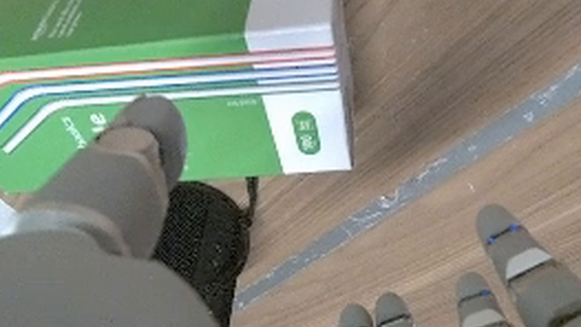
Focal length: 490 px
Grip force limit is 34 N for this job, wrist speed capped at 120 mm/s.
what is distance between point (x=436, y=171) and the point at (x=206, y=248)
(Unit: inches) Roughly is fine.
6 inches
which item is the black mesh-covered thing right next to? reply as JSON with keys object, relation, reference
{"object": "black mesh-covered item", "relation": "next to", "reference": "green and white box"}
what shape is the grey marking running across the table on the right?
a long, straight strip
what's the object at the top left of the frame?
It's a green and white box with pictures of bendy straws on it.
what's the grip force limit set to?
34 N
How far does the camera sit from point (x=96, y=1)? (Unit: inches) Roughly is fine.
10 inches
What's the depth of point (x=445, y=140) in this frame? (Unit: inches) Roughly is fine.
12 inches
Camera-to-point at (x=206, y=248) range? (Unit: inches) Roughly is fine.
13 inches
